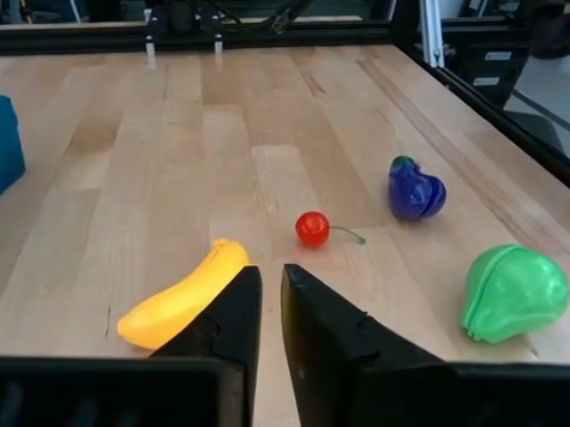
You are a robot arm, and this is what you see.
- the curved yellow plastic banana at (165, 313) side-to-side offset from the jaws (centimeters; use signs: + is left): 5
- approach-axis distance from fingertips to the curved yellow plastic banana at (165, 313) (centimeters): 9
